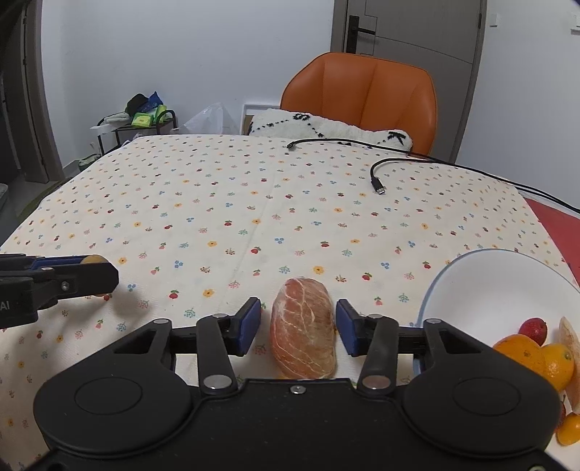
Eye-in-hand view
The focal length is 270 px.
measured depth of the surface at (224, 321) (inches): 3.9
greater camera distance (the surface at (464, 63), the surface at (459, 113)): surface at (459, 113)
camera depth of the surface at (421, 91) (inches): 23.5
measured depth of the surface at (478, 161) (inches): 46.7
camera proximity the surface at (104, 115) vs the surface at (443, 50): surface at (443, 50)
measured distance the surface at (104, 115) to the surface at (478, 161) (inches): 103.4
